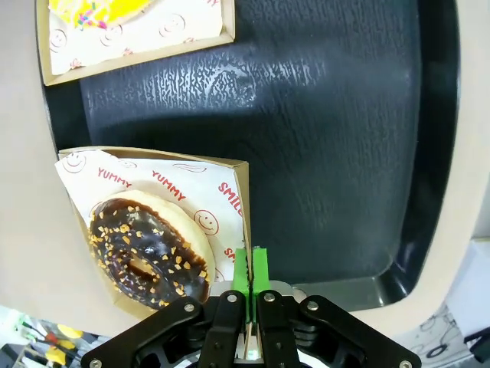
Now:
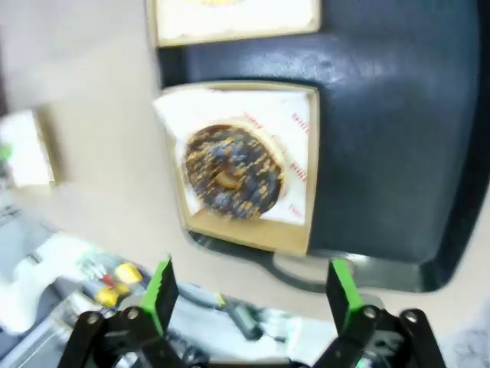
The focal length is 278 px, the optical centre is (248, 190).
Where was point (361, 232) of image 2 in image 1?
[310, 259]
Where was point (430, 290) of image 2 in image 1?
[396, 301]
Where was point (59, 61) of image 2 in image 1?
out of view
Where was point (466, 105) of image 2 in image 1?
[409, 103]
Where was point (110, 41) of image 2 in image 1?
[1, 84]
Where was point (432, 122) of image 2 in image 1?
[374, 128]
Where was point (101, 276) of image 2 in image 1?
[42, 338]
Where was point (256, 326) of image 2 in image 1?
hidden
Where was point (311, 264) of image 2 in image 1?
hidden
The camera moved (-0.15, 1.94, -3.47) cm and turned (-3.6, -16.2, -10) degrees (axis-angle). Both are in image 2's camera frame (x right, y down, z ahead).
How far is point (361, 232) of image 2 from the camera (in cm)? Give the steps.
Same point in image 1: (310, 259)
Lens distortion: too large to triangulate
Estimated depth ≈ 24.8 cm
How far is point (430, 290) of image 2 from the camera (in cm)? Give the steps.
Same point in image 1: (396, 301)
Lens distortion: too large to triangulate
Estimated depth ≈ 21.7 cm
